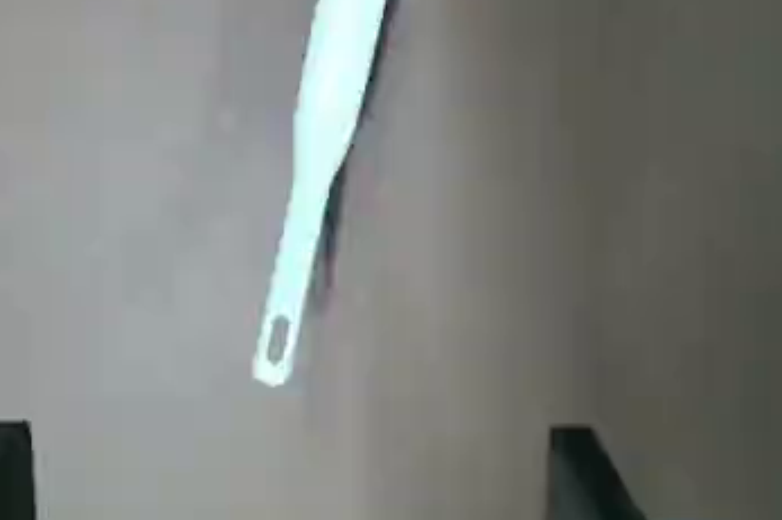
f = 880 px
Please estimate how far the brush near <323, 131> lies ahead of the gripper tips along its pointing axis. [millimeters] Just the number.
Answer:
383
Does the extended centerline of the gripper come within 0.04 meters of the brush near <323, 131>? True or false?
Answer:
true
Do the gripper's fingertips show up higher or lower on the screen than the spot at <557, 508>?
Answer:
higher
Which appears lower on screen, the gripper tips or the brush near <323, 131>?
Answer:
the gripper tips
